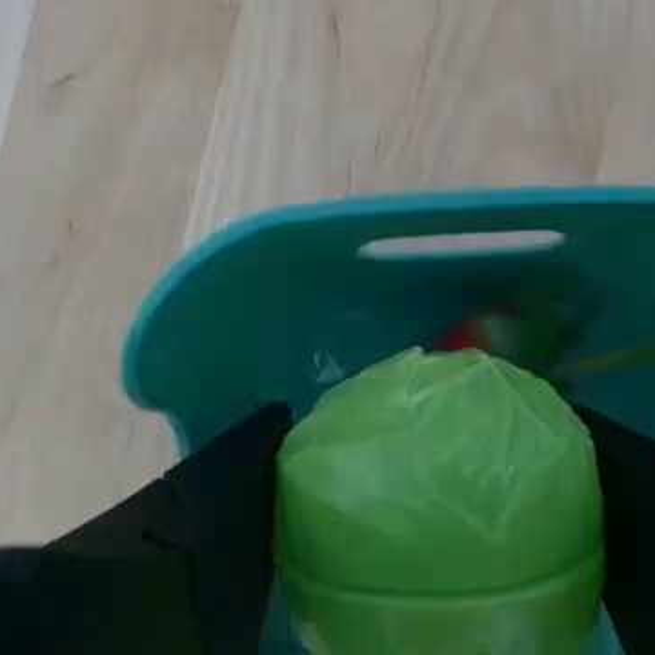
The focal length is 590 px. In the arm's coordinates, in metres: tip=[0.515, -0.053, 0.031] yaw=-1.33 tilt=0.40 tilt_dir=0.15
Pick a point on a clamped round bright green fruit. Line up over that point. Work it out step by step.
Clamped round bright green fruit: at (437, 477)
Going straight down, the gripper lands at: (434, 436)
Gap right in the picture ≈ -0.005 m
Gap up in the picture ≈ 0.000 m
Picture right, in the arm's axes = (cos(yaw), sin(yaw)) = (cos(-1.33), sin(-1.33)) = (0.238, -0.971)
Picture up, in the arm's axes = (-sin(yaw), cos(yaw)) = (0.971, 0.238)
Move = gap right × picture right + gap up × picture up = -0.005 × (0.238, -0.971) + 0.000 × (0.971, 0.238) = (-0.001, 0.005) m
New position = tip + move = (0.515, -0.053) + (-0.001, 0.005) = (0.514, -0.048) m
Length of the move = √((-0.001)² + 0.005²) = 0.005 m
Lined up before the move (within 0.02 m)? 0.005 < 0.02, so yes
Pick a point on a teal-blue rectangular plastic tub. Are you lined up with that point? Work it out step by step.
Teal-blue rectangular plastic tub: at (248, 290)
Going straight down, the gripper lands at: (434, 436)
Gap right in the picture ≈ -0.033 m
Gap up in the picture ≈ 0.027 m
Picture right, in the arm's axes = (cos(yaw), sin(yaw)) = (cos(-1.33), sin(-1.33)) = (0.238, -0.971)
Picture up, in the arm's axes = (-sin(yaw), cos(yaw)) = (0.971, 0.238)
Move = gap right × picture right + gap up × picture up = -0.033 × (0.238, -0.971) + 0.027 × (0.971, 0.238) = (0.018, 0.038) m
New position = tip + move = (0.515, -0.053) + (0.018, 0.038) = (0.533, -0.015) m
Length of the move = √(0.018² + 0.038²) = 0.042 m
Lined up (within 0.02 m)? 0.042 ≥ 0.02, so no
